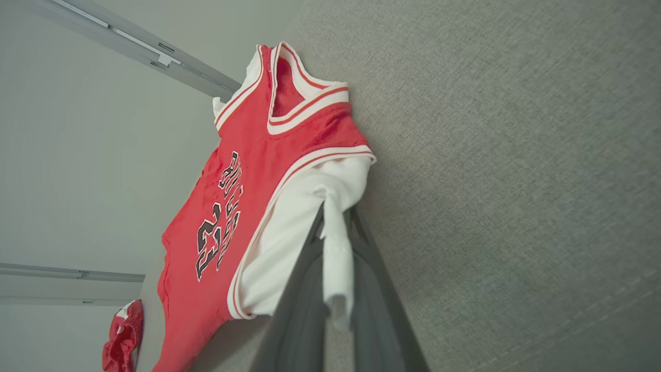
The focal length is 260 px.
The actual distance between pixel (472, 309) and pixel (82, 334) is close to 135.0 cm.
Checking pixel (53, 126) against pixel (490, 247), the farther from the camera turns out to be pixel (53, 126).
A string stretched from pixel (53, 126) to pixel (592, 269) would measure 100.1 cm.
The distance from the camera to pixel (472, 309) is 12.8 cm.
